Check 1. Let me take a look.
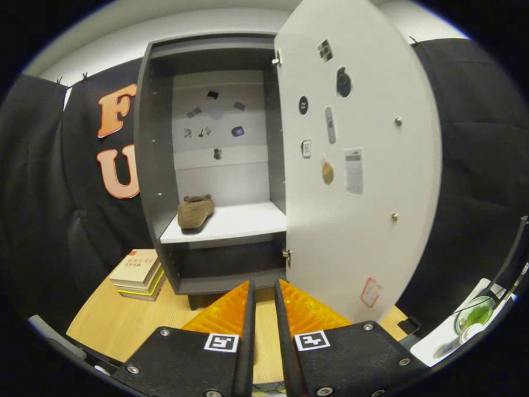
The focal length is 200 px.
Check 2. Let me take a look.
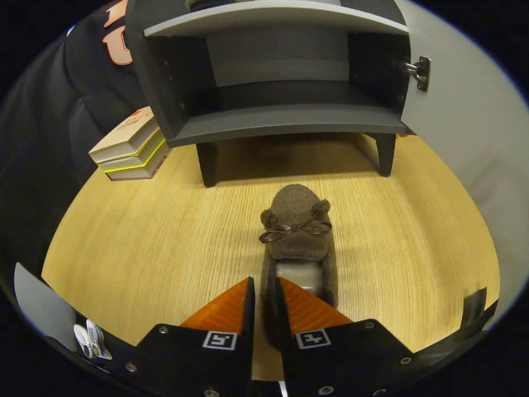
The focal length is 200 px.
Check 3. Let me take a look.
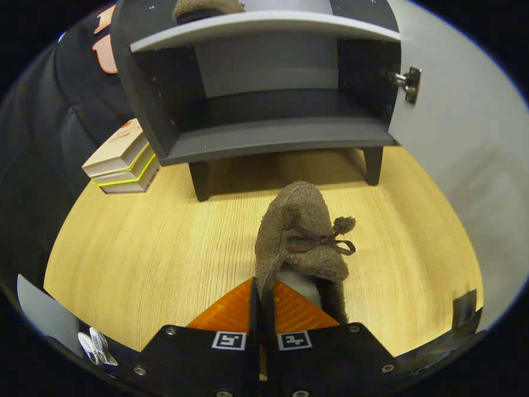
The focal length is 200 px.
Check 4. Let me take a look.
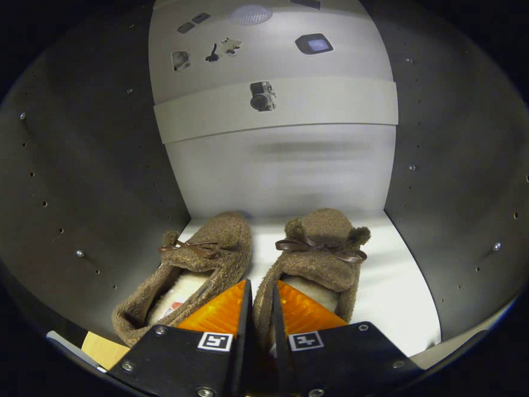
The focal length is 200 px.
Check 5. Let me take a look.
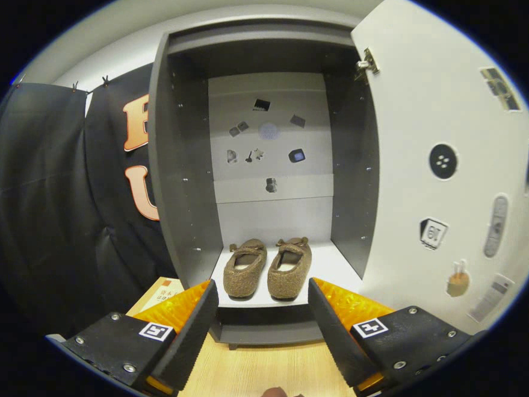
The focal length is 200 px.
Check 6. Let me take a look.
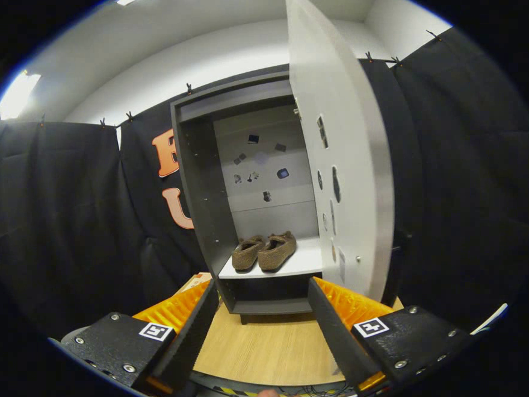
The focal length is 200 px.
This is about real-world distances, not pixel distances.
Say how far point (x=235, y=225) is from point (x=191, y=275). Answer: Just about 65.8 cm.
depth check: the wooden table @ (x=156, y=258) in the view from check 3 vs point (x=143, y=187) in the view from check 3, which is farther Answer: Probably point (x=143, y=187) in the view from check 3.
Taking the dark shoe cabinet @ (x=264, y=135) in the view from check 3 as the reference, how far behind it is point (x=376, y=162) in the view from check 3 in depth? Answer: Depth difference is 4.3 cm.
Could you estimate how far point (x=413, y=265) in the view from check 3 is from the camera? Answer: Roughly 21.2 cm.
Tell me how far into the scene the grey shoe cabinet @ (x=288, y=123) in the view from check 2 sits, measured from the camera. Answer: The camera is 21.2 cm from the grey shoe cabinet @ (x=288, y=123) in the view from check 2.
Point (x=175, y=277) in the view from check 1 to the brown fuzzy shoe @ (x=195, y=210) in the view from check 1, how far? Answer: 22.3 cm
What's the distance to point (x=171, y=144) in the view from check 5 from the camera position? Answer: 28.9 cm from the camera.
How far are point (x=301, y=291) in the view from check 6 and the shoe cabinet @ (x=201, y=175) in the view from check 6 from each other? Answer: It's about 58.2 cm.
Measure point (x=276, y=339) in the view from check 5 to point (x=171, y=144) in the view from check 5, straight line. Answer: About 53.2 cm, straight-line.
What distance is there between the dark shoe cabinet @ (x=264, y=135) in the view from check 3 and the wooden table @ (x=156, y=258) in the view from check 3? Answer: 25.5 cm or so.
